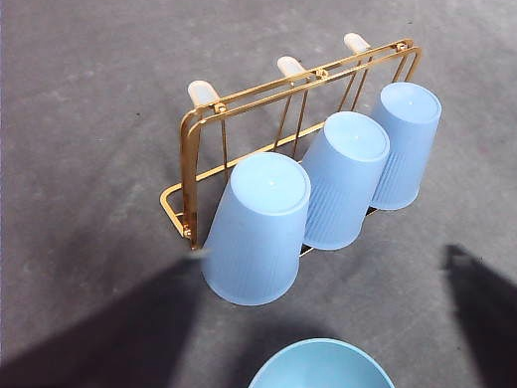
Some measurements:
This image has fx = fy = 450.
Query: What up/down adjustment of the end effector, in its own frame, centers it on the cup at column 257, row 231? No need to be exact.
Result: It's 9 cm down in the gripper's frame.
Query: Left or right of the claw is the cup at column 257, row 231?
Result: For the cup at column 257, row 231, it's left.
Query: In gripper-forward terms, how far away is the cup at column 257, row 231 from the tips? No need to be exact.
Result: 16 cm or so.
